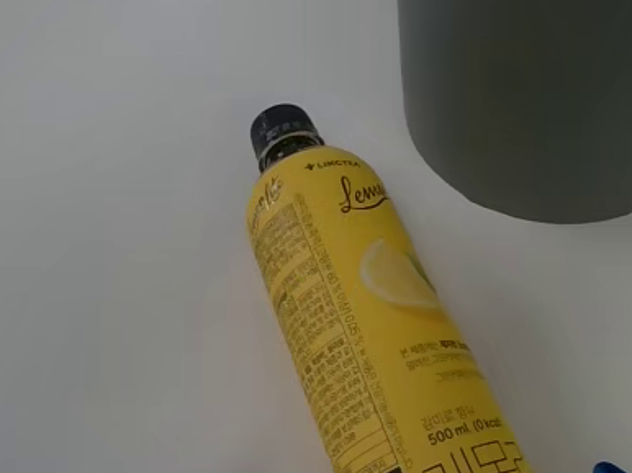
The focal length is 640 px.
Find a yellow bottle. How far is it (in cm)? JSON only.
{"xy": [406, 426], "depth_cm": 20.2}
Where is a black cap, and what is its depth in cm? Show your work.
Location: (266, 131)
Edge pixels: (253, 144), (308, 119)
Size in pixels = sqrt((308 - 253)^2 + (144 - 119)^2) = 60 px
Actual size: about 2.8 cm
Distance from the camera = focal length * actual size / size in pixels = 640 * 2.8 / 60 = 29.9 cm
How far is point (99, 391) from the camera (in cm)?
27.9
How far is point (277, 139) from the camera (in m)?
0.284
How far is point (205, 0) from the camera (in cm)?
40.5
